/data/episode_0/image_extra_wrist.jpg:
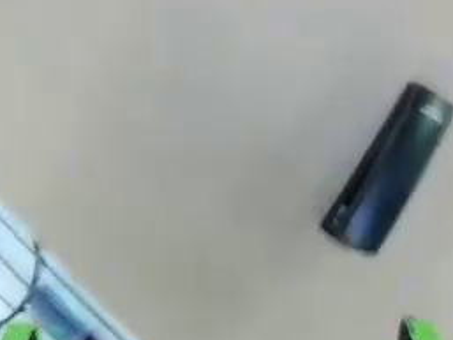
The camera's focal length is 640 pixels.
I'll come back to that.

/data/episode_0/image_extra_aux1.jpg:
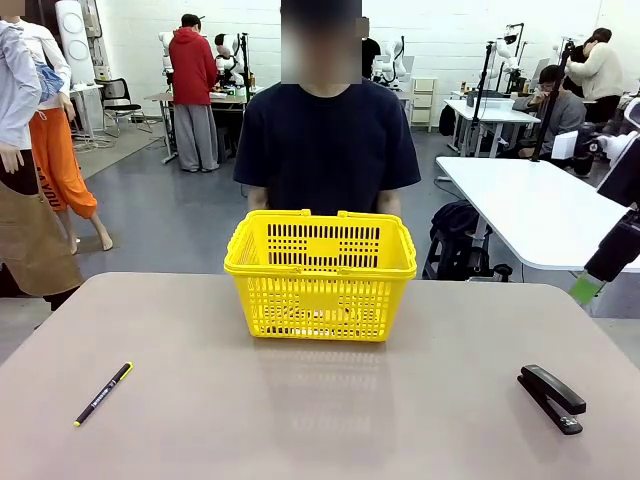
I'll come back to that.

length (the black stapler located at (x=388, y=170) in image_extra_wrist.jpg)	11 centimeters
